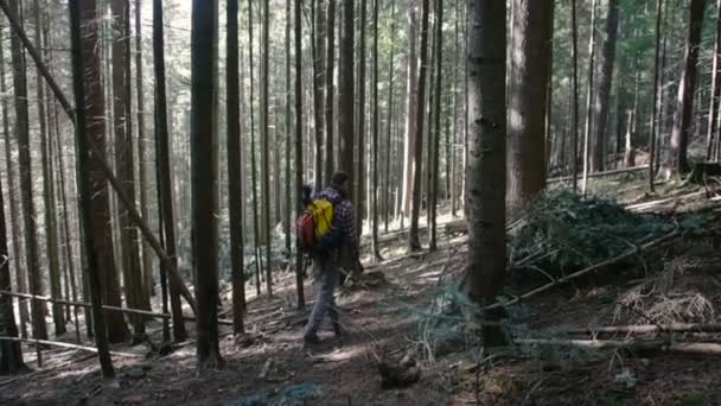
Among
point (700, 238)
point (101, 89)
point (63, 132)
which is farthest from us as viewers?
point (63, 132)

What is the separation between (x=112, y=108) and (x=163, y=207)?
6285 millimetres

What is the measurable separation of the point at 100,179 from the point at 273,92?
65.0 ft

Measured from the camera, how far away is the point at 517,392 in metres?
3.42

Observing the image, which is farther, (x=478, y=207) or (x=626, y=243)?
(x=626, y=243)

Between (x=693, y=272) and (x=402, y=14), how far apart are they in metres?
21.0

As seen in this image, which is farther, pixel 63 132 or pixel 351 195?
pixel 63 132

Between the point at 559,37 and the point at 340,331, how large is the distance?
860 inches

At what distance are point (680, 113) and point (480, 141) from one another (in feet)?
39.1

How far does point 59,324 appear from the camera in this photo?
50.9 feet

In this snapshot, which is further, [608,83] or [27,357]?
[608,83]

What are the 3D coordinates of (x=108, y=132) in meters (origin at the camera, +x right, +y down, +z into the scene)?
(-6.77, -1.90, 14.77)

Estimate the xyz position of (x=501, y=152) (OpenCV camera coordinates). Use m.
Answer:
(0.93, -0.33, 3.62)

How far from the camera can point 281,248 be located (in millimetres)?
19109

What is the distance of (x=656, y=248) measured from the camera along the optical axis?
16.4ft

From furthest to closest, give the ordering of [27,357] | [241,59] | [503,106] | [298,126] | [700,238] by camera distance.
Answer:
[241,59]
[27,357]
[298,126]
[700,238]
[503,106]

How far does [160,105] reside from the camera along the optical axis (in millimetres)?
7508

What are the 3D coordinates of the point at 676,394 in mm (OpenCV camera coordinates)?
(1708, 1035, 2969)

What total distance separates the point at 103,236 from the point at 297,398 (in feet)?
21.6

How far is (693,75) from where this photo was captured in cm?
1314

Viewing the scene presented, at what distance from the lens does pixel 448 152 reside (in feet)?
81.6

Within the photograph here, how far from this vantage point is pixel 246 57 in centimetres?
2717

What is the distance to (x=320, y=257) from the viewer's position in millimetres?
6598
